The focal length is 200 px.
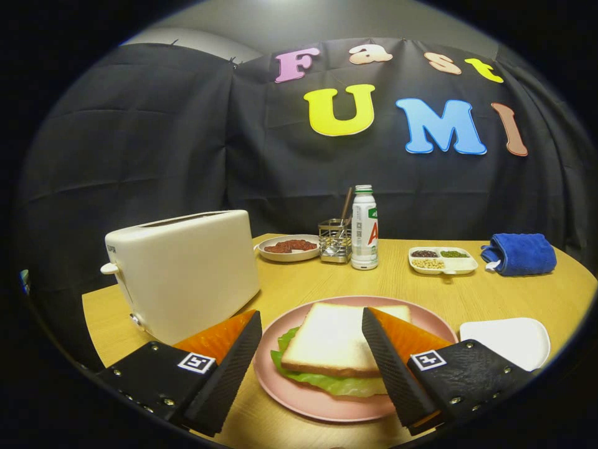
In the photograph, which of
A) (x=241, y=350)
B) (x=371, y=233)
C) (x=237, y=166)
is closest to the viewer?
(x=241, y=350)

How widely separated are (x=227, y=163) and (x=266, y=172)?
0.263 metres

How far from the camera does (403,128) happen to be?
64.0 cm

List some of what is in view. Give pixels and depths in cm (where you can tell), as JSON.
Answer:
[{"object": "small wire utensil holder", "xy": [336, 240]}, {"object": "ruffled green lettuce leaf", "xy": [339, 383], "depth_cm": 10.3}, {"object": "green cap", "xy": [364, 189], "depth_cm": 41.7}, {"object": "cream-white boxy toaster", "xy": [186, 271], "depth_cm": 20.3}, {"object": "flat white tray", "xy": [510, 340]}, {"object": "round pink plate", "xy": [308, 401]}]

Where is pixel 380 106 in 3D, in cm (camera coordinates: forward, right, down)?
(66.1, 32.1, -56.3)

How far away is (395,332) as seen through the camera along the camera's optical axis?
0.319 feet

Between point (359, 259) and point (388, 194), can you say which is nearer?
point (359, 259)

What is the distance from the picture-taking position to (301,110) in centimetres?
80.0

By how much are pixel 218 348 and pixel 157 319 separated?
135 millimetres

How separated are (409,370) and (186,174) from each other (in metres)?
0.979

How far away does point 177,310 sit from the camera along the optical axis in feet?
0.597

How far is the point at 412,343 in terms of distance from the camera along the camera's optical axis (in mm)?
80

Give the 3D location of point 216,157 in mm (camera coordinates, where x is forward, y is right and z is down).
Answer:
(926, -421, -389)

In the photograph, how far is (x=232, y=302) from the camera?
27.1cm

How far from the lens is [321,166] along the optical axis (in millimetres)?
797

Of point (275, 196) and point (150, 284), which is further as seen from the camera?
point (275, 196)

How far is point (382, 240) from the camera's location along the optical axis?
2.161 feet

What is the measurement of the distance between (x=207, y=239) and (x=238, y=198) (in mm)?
781
